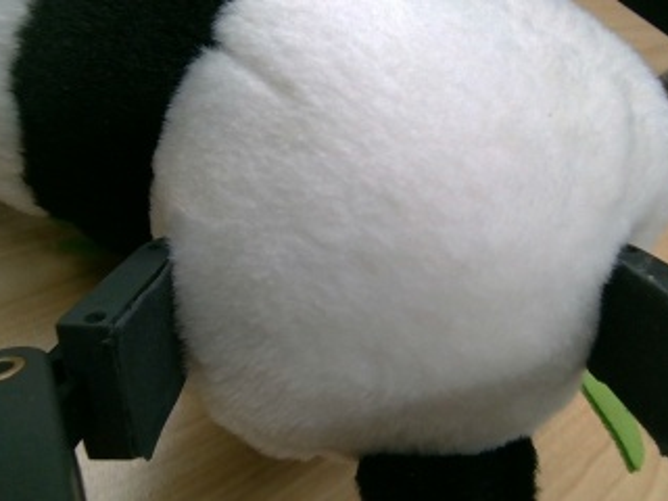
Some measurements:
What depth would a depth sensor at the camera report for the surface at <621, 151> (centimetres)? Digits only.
7.9
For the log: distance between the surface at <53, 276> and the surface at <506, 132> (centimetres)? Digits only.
14.0
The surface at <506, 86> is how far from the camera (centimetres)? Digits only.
7.4
